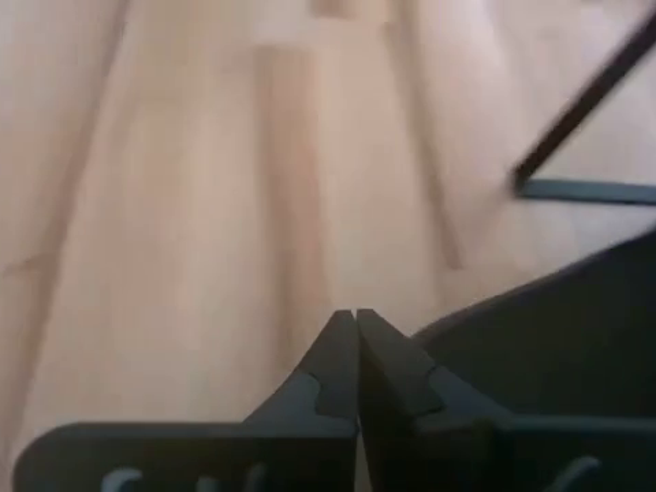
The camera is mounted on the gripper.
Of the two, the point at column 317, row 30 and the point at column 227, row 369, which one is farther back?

the point at column 317, row 30

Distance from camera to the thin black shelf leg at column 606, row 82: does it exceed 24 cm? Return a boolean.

false

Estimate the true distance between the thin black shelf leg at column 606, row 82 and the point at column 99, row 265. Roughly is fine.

18 cm

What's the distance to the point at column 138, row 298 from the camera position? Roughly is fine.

15 cm

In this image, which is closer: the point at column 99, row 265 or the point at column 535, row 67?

the point at column 99, row 265

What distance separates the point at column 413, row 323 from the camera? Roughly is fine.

16 cm

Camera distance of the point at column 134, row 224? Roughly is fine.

16 cm

